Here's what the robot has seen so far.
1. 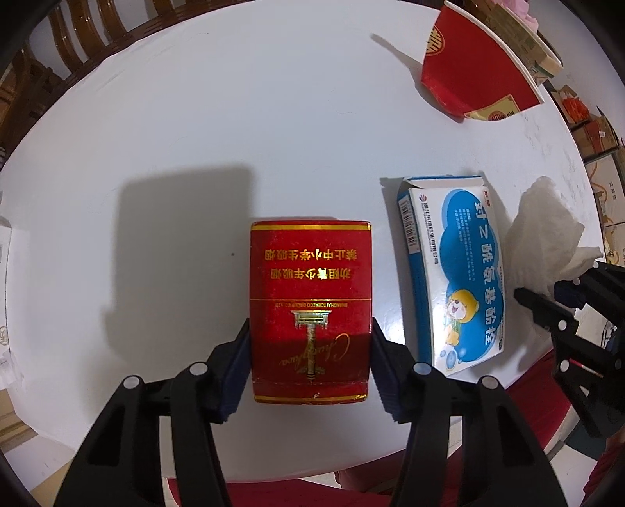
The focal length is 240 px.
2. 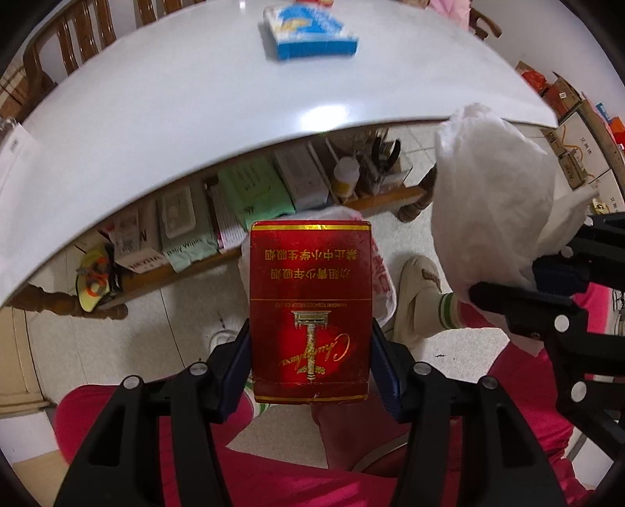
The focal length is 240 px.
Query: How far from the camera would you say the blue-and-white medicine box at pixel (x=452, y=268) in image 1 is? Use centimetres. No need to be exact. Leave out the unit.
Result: 12
